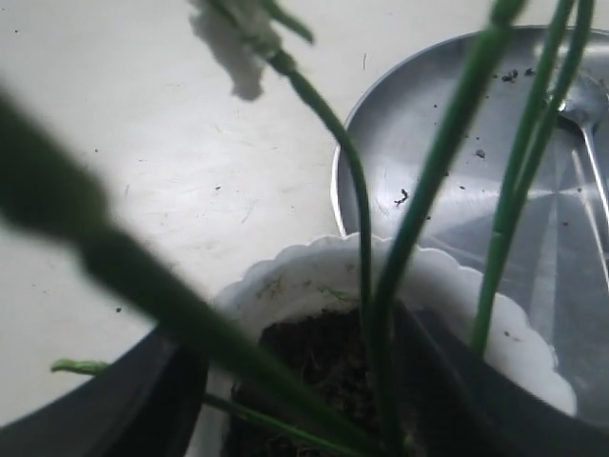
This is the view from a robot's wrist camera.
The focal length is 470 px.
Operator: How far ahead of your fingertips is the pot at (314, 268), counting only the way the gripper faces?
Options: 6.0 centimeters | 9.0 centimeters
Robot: 6.0 centimeters
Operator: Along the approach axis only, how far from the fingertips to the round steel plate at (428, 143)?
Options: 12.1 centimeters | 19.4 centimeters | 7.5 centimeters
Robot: 19.4 centimeters
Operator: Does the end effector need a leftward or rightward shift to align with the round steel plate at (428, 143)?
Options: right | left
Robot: right
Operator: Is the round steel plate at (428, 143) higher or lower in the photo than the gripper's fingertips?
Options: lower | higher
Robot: higher
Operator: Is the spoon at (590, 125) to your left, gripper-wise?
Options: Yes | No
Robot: No
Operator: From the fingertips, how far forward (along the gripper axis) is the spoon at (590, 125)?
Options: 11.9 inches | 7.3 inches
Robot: 7.3 inches
